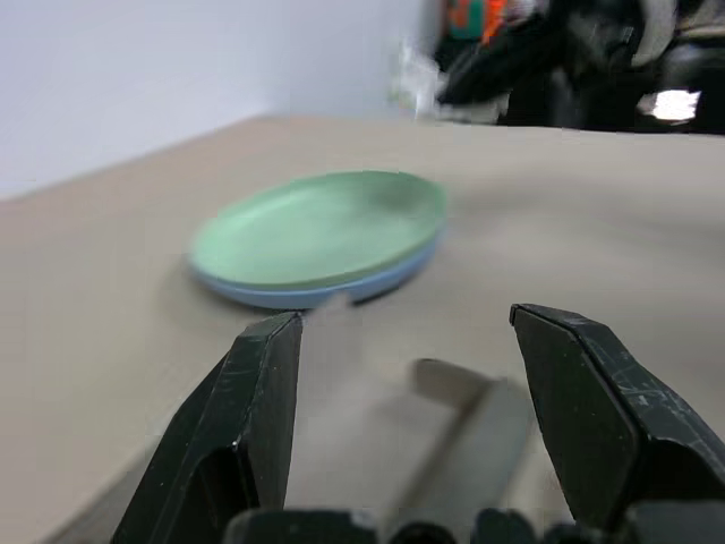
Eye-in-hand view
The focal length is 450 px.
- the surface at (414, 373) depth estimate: 0.193 meters
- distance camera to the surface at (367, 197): 0.402 meters
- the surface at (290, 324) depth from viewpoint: 0.093 meters
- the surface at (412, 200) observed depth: 0.369 meters
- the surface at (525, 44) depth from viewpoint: 0.249 meters
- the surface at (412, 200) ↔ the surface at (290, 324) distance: 0.290 meters
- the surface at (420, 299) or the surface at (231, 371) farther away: the surface at (420, 299)
